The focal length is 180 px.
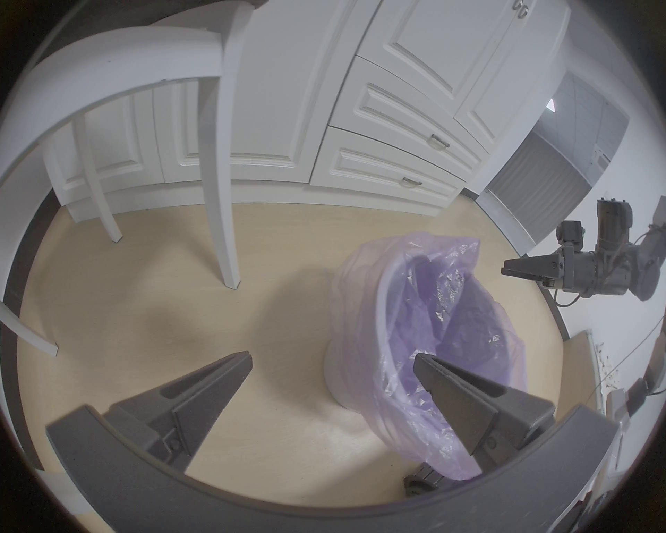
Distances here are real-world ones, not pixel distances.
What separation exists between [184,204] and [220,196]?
15.29 inches

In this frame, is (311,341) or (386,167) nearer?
(311,341)

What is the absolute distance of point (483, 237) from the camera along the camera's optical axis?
1178mm

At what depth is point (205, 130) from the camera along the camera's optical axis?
0.386 feet

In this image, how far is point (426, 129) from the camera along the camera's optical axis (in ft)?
1.451

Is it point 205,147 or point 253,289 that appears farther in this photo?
point 253,289

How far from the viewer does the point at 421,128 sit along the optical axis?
1.429ft

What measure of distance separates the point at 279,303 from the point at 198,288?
0.572ft

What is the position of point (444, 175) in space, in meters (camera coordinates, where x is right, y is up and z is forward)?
(0.479, 0.394, 0.644)

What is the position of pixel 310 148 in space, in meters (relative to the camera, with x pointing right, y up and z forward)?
(-0.057, 0.309, 0.416)

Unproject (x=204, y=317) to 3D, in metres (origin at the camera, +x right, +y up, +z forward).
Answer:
(-0.244, -0.096, 0.290)

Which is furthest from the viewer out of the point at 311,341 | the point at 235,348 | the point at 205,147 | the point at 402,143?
the point at 402,143

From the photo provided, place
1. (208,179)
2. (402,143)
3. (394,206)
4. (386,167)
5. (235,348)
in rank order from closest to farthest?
(208,179) < (235,348) < (402,143) < (386,167) < (394,206)

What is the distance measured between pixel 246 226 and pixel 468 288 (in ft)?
1.662

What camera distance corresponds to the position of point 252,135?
1.104 feet

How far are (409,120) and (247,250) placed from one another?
0.574 m

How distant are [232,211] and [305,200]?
233 mm

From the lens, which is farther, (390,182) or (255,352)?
(390,182)

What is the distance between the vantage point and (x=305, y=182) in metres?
0.501

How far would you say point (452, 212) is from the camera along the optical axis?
1.154 metres

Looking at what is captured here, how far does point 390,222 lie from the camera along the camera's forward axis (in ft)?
2.317

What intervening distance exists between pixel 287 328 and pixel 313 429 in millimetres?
193

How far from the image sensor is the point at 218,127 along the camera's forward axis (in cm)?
11.9
